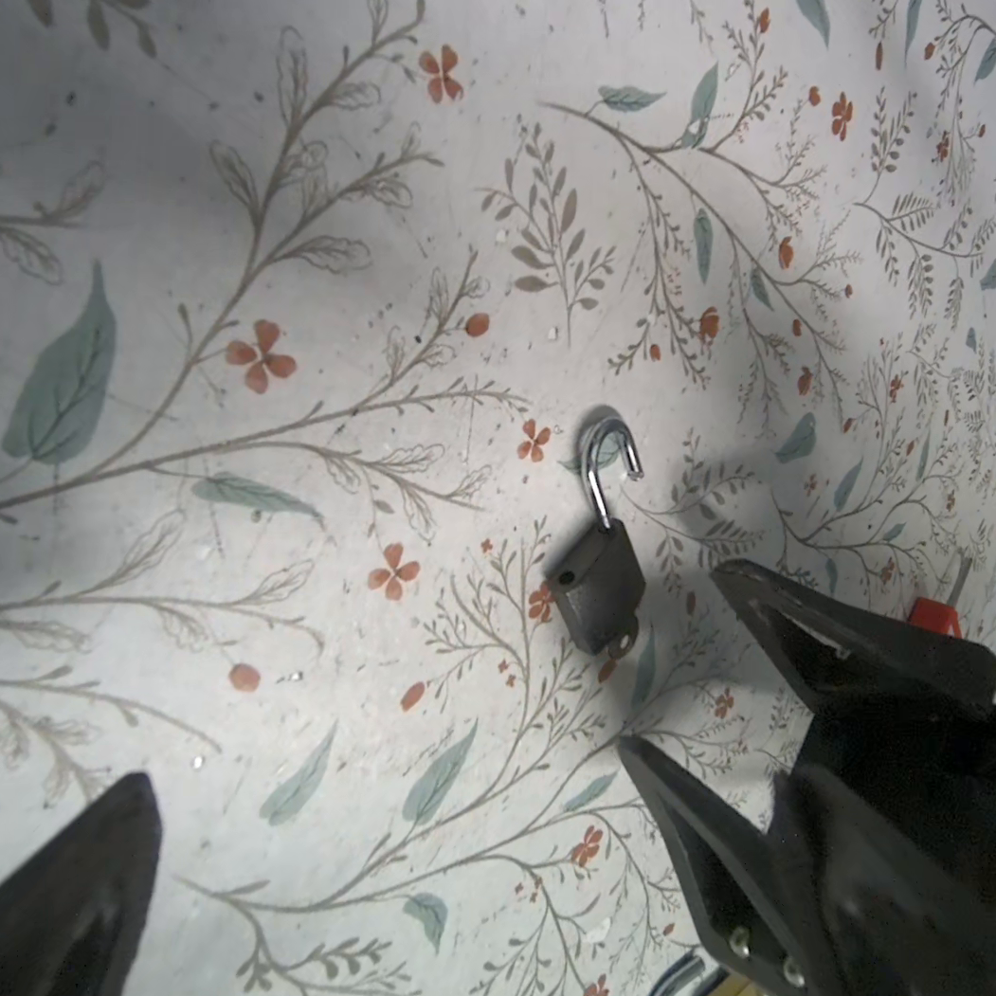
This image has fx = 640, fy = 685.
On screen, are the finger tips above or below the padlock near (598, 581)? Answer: Below
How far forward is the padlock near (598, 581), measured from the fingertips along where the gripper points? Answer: Approx. 0.100 meters
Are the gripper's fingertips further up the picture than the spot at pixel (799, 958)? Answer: Yes
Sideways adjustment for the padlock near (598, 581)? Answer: Right: 0.043 meters
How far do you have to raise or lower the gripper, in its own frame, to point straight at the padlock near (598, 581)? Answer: Down: 0.039 meters
